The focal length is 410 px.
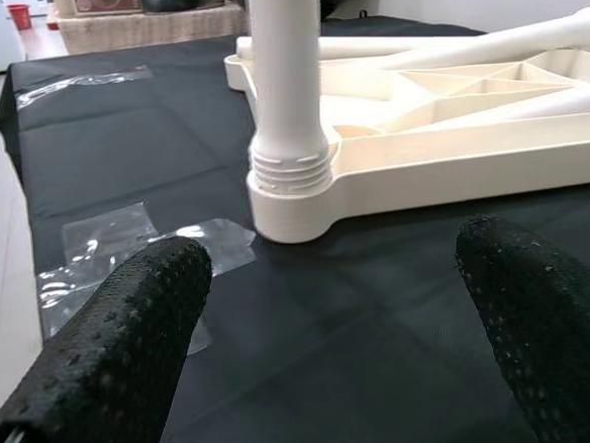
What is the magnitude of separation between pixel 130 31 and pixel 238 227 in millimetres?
1194

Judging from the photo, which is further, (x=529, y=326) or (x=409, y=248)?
(x=409, y=248)

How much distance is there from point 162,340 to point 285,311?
13.3cm

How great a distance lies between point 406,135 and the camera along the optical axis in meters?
0.275

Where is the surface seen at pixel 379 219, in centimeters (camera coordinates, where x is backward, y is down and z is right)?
(-26.3, -0.1, 5.4)

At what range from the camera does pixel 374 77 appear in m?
0.425

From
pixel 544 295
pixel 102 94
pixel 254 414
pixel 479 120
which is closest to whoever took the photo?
pixel 544 295

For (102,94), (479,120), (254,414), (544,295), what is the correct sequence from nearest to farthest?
(544,295) < (254,414) < (479,120) < (102,94)

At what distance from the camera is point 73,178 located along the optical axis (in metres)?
0.328

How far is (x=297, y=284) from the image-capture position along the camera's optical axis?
0.218m

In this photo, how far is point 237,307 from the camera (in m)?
0.205

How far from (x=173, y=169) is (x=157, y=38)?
1096mm

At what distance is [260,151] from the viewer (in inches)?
8.53

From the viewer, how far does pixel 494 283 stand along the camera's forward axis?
0.083 metres

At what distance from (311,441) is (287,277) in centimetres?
8.9

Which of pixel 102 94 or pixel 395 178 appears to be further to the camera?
pixel 102 94

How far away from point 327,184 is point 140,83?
1.349 ft

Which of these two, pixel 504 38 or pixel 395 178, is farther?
pixel 504 38

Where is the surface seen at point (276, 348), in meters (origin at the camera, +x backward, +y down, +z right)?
(-0.184, 0.056, -0.008)

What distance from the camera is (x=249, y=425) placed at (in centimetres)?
15.6

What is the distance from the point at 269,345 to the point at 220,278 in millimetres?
53

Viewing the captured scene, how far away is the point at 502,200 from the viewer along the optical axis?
0.275 meters

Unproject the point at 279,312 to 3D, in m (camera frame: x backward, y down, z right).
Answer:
(-0.202, 0.044, -0.008)
